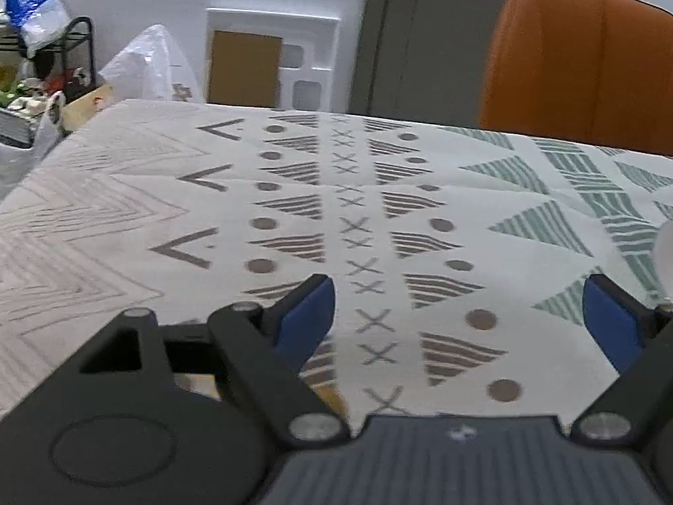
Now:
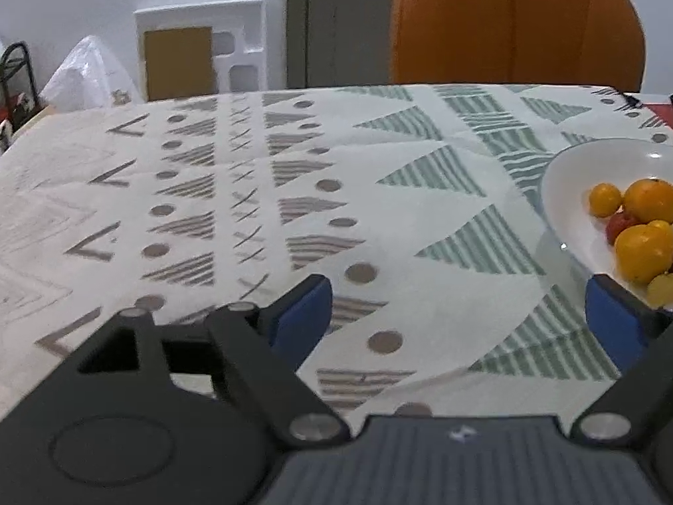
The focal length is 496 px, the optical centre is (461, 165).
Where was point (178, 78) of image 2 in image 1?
[241, 82]
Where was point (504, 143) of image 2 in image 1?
[605, 206]
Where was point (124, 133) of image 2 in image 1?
[217, 133]
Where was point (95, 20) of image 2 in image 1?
[164, 9]
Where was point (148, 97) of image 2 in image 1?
[208, 96]
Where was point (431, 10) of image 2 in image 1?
[526, 61]
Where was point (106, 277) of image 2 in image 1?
[203, 285]
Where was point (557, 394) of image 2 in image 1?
hidden
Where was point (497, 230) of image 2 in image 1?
hidden
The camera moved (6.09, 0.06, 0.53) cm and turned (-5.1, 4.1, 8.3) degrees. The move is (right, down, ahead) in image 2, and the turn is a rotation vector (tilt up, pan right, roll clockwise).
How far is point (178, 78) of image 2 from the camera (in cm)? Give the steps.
Same point in image 1: (241, 82)
Lens distortion: too large to triangulate
Depth by eye ≈ 144.0 cm
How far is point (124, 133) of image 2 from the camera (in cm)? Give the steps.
Same point in image 1: (217, 133)
Lens distortion: too large to triangulate
Depth by eye ≈ 37.8 cm
